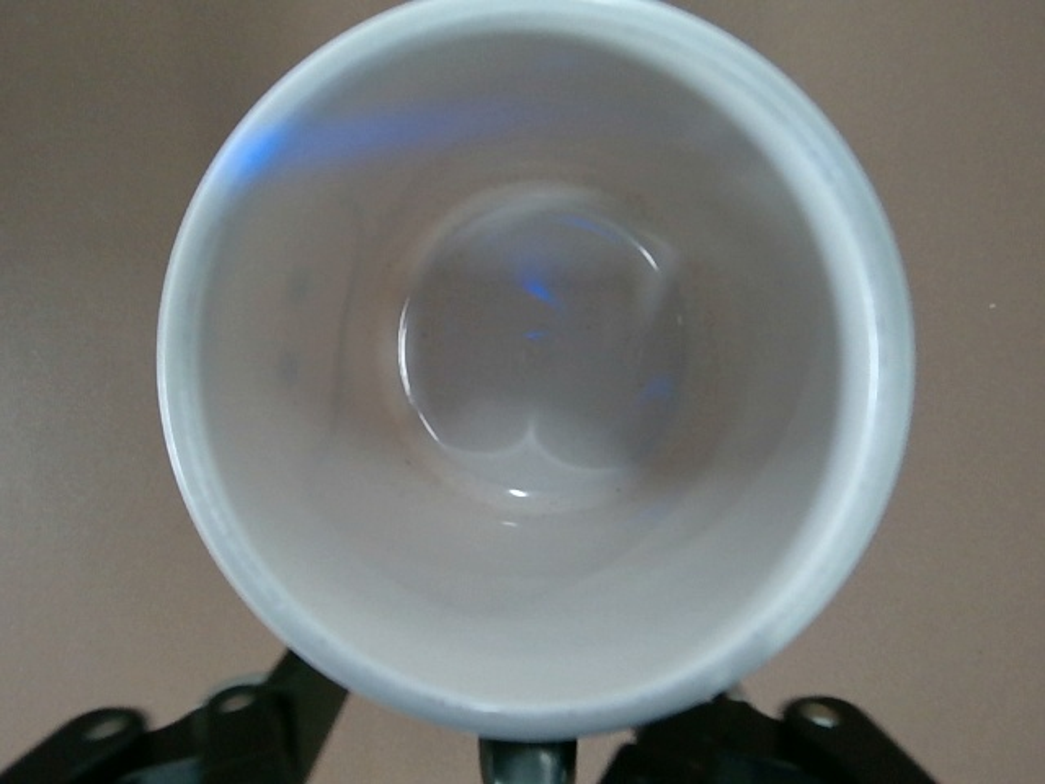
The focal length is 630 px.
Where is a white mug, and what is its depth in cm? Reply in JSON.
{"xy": [539, 343], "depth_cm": 16.4}
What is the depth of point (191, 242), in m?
0.079
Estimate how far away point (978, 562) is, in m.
0.165
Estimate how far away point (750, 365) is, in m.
0.132
